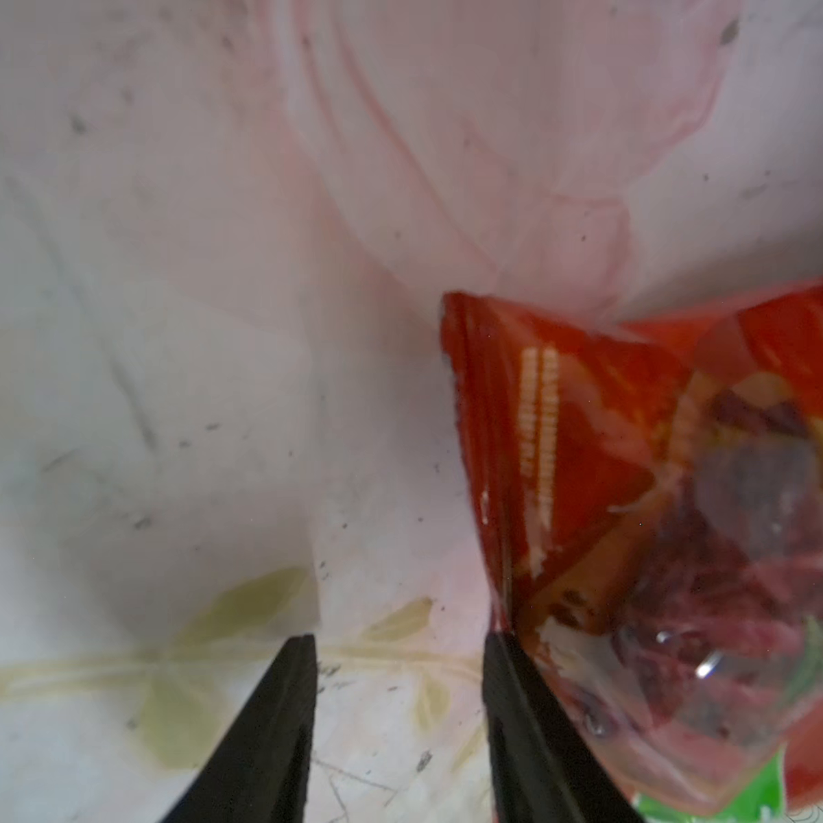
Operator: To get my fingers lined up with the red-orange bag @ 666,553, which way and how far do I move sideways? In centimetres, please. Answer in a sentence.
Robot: The left/right gap between the gripper fingers and the red-orange bag @ 666,553 measures 4.1 centimetres to the right.
